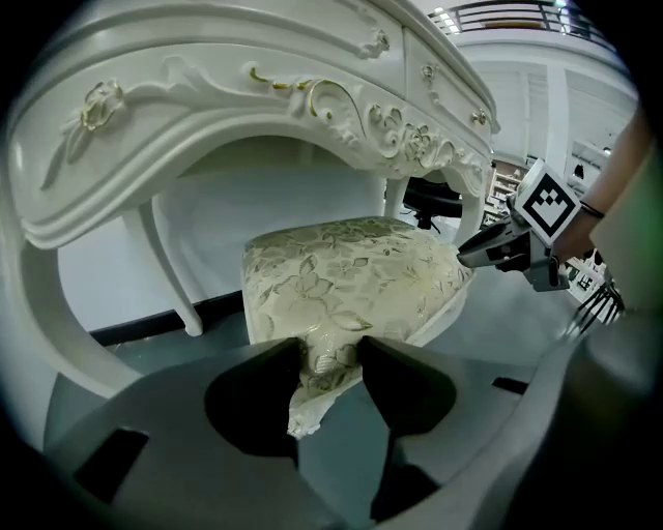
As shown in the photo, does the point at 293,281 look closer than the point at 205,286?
Yes

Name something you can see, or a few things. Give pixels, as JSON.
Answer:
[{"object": "carved apron", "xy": [341, 105]}]

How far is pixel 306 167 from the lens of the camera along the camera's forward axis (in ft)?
1.59

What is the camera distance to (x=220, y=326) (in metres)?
0.56

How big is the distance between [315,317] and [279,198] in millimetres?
497

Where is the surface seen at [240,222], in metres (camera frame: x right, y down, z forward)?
(-0.292, -0.135, 0.471)

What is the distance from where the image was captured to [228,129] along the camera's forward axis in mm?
67

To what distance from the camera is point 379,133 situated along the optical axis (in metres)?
0.12

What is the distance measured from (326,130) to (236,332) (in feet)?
2.29

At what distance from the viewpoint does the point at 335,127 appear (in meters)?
0.10

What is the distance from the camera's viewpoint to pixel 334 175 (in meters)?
0.55

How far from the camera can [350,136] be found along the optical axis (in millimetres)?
106

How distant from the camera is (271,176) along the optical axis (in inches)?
17.74

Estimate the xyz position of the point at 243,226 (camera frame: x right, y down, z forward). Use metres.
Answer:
(-0.286, -0.123, 0.482)

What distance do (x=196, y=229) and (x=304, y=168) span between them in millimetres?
405

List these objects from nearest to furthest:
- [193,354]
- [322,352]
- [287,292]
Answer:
[322,352] < [287,292] < [193,354]

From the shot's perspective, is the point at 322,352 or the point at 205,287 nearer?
the point at 322,352

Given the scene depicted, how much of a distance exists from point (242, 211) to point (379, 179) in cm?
59.0
